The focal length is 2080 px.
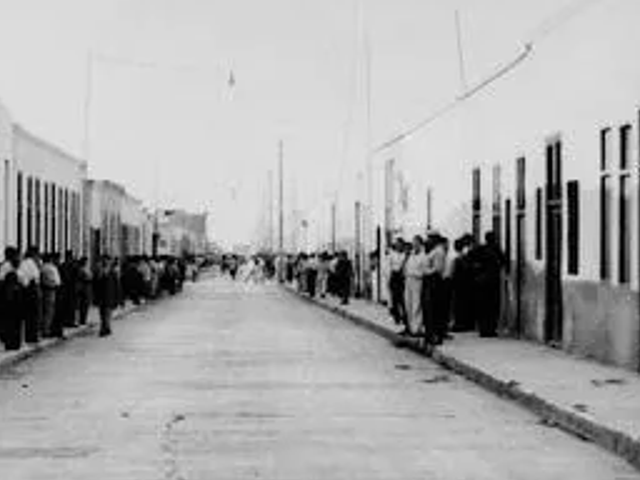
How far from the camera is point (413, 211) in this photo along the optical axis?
5385 centimetres

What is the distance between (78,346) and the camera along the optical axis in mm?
37342

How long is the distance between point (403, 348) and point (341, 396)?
39.4 feet

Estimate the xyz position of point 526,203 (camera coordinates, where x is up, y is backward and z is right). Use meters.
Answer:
(0.62, -35.43, 3.50)

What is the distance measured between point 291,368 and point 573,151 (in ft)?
17.3

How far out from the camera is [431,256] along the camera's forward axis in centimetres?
3337

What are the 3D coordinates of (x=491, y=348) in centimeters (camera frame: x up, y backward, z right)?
(-165, -3174, 260)

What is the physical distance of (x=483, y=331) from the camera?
36591 mm

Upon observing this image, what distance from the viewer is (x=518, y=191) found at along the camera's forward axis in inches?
1427

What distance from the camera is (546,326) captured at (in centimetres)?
3345

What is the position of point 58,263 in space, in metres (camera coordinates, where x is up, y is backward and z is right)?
(-0.48, -41.88, -5.27)

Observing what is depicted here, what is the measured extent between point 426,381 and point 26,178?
94.6 feet

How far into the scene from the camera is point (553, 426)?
19246 mm

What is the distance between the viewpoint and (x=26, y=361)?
104ft

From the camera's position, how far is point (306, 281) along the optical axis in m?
77.8
